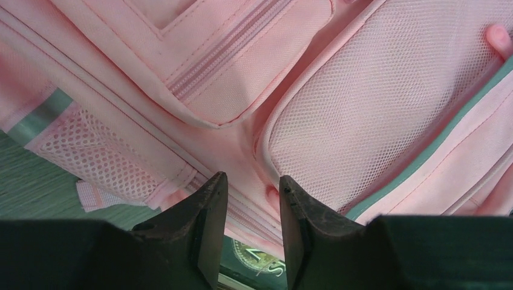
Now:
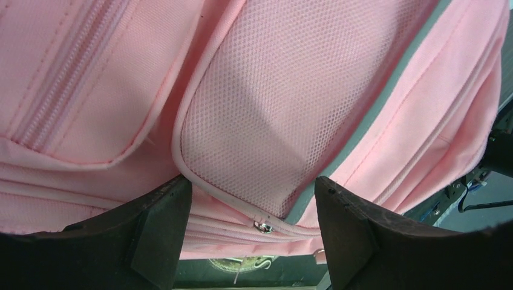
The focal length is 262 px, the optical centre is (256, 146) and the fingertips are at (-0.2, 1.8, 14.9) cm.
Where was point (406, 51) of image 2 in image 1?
[460, 110]
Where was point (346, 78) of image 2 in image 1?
[408, 119]
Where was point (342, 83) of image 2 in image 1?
[403, 122]
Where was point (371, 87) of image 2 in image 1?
[427, 133]
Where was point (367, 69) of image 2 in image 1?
[426, 116]
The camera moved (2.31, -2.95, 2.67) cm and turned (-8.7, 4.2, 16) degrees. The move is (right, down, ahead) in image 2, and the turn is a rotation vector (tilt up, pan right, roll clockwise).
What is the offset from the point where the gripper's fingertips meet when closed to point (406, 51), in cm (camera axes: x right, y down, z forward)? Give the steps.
Same point in image 1: (460, 110)
Lens distortion: small
Corrected for the turn = (460, 110) rotated by (8.7, -4.2, -16) degrees = (417, 19)
Disparity in y = 19 − 51 = -32 px
Pixels from centre = 19 − 146 = -127 px
Depth = (focal length × move down − pixels from centre × move ahead) ÷ disparity = (262 × (-2.95) − (-127) × 2.67) ÷ (-32) = (-772.9 − (-339.09)) ÷ (-32) = -433.81 ÷ (-32) = 13.6 cm
Right of the camera = (x − centre x) × depth ÷ focal length = (406 − 256) × 13.6 ÷ 262 = 7.8 cm
Down from the camera = (y − centre y) × depth ÷ focal length = (51 − 146) × 13.6 ÷ 262 = -4.9 cm
Offset = (right, down, depth) − fingertips = (7.8, -4.9, 13.6) − (-0.2, 1.8, 14.9) = (8.0, -6.7, -1.3) cm
Between the fingers? no
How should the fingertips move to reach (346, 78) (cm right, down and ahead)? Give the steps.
Same point in image 1: (408, 119)
Lens distortion: small
Corrected for the turn = (408, 119) rotated by (8.7, -4.2, -16) degrees = (370, 41)
Disparity in y = 41 − 78 = -37 px
Pixels from centre = 41 − 146 = -105 px
Depth = (focal length × move down − pixels from centre × move ahead) ÷ disparity = (262 × (-2.95) − (-105) × 2.67) ÷ (-37) = (-772.9 − (-280.35)) ÷ (-37) = -492.55 ÷ (-37) = 13.3 cm
Right of the camera = (x − centre x) × depth ÷ focal length = (346 − 256) × 13.3 ÷ 262 = 4.6 cm
Down from the camera = (y − centre y) × depth ÷ focal length = (78 − 146) × 13.3 ÷ 262 = -3.5 cm
Offset = (right, down, depth) − fingertips = (4.6, -3.5, 13.3) − (-0.2, 1.8, 14.9) = (4.8, -5.3, -1.6) cm
Between the fingers? no
